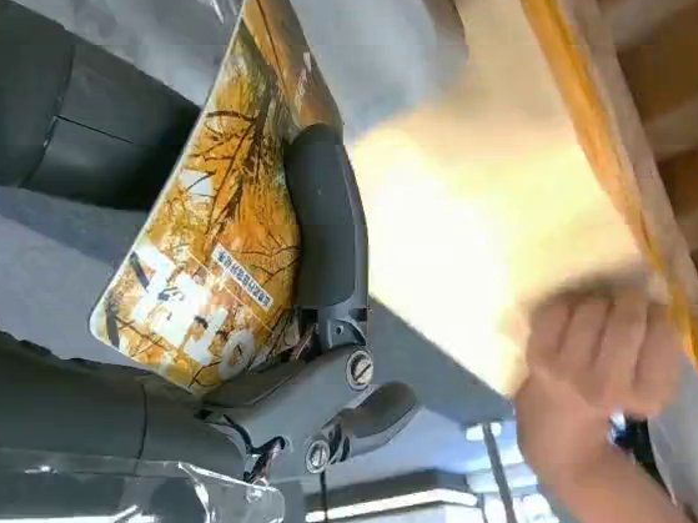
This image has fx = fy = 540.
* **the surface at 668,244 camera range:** 12.4cm
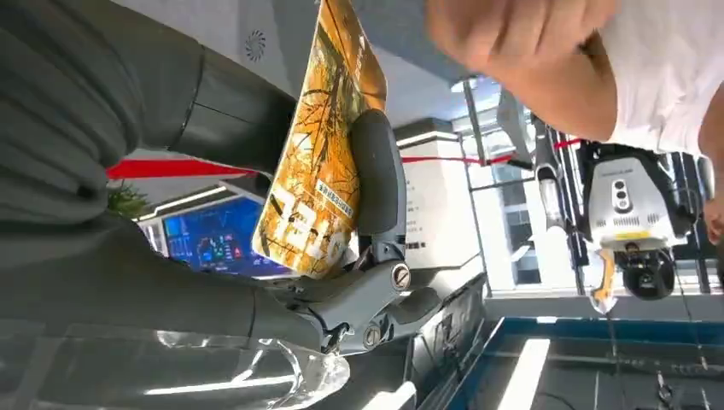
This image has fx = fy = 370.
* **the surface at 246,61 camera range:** 117.5cm
